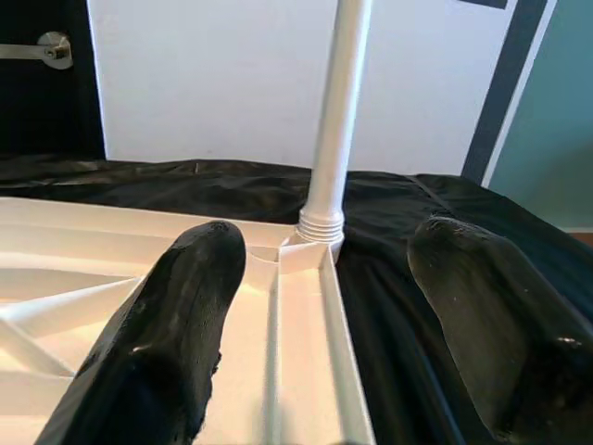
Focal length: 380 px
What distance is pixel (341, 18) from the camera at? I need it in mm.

341 mm

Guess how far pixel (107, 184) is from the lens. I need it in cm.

49.9 cm

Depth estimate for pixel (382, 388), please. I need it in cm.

26.8 cm

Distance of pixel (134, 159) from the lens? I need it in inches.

28.3 in

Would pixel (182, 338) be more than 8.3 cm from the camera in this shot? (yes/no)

no

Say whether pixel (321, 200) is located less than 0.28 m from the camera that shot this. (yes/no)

no

